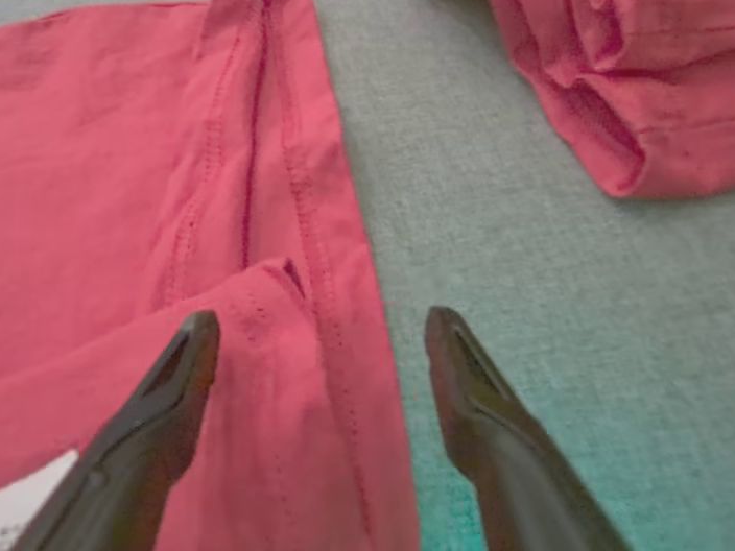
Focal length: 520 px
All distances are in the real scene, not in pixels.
Prompt: How far would I have to move to get from the spot at pixel (110, 84) to the spot at pixel (335, 122) in a straight line? Reply in plain English.
Response: About 3.4 inches, straight-line.

Prompt: Which sits further from the lens, the spot at pixel (381, 176) or the spot at pixel (696, 507)? Reply in plain English.
Response: I'd go with the spot at pixel (381, 176).

Prompt: Tell me how far into the scene the spot at pixel (335, 122) sits, measured from the camera. Reply in plain English.
Response: Approximately 5.9 inches.

